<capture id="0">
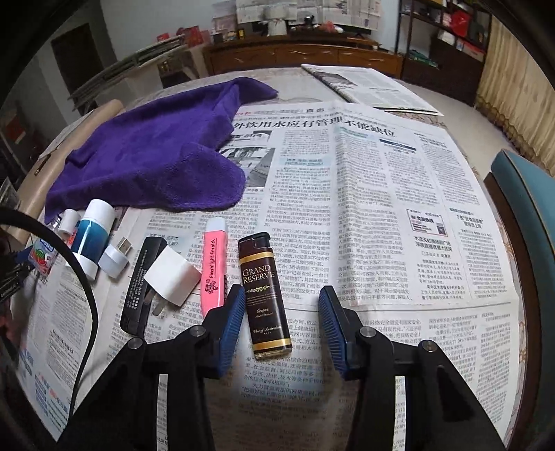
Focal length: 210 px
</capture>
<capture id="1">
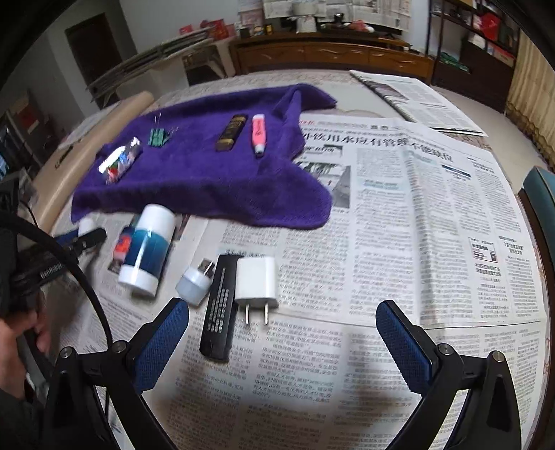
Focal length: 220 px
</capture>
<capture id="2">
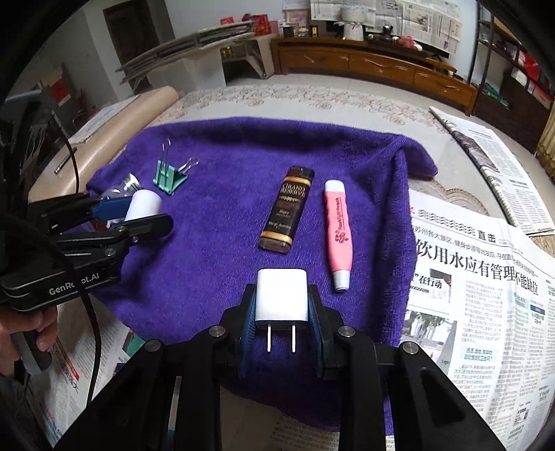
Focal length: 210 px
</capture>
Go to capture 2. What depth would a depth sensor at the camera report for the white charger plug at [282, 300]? about 10.2 cm
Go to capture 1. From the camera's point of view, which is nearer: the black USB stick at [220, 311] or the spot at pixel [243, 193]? the black USB stick at [220, 311]
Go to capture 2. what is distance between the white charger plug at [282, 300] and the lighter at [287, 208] about 7.5 cm
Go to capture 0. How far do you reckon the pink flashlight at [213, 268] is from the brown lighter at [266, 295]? about 3.9 cm
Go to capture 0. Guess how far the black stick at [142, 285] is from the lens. about 13.0 cm
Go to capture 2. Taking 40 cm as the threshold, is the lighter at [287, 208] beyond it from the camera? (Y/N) N
